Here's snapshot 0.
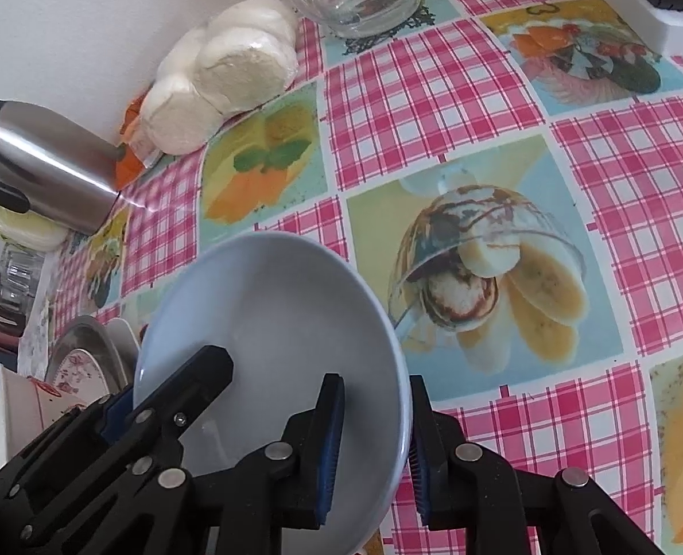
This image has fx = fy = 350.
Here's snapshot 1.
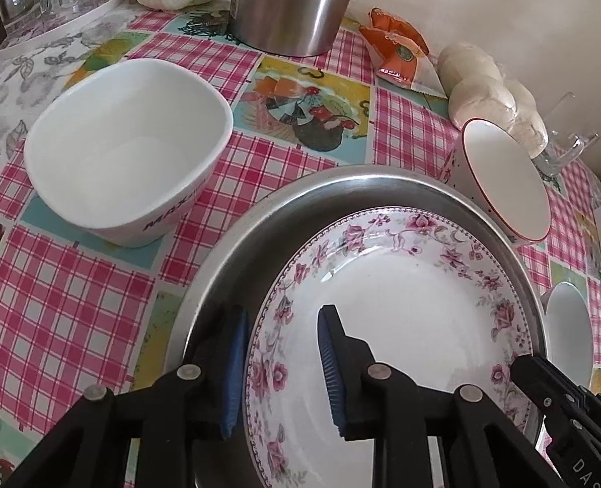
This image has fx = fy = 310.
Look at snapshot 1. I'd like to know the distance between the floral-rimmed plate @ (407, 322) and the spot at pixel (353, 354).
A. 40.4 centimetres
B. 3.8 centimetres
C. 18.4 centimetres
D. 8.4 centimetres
D.
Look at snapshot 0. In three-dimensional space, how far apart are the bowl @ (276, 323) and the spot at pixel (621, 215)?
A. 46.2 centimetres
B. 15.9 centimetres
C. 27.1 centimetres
B.
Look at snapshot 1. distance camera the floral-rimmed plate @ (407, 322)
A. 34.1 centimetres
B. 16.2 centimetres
B.
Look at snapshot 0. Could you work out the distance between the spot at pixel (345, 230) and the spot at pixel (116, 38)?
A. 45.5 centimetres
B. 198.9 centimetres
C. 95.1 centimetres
A.
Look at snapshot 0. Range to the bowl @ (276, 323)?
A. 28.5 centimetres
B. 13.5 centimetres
B.
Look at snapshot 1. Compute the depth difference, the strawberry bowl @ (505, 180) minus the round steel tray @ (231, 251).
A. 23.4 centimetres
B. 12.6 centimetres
B.
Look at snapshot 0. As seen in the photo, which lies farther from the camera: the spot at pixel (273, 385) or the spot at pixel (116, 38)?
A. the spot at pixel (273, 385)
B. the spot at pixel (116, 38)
B.
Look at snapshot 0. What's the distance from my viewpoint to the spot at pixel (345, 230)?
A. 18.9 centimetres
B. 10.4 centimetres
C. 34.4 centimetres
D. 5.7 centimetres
A.
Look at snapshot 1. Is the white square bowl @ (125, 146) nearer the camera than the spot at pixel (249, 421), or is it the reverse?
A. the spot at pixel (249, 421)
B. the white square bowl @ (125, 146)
A.
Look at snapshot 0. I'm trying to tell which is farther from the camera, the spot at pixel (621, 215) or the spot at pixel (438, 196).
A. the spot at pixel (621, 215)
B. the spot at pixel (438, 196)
B.
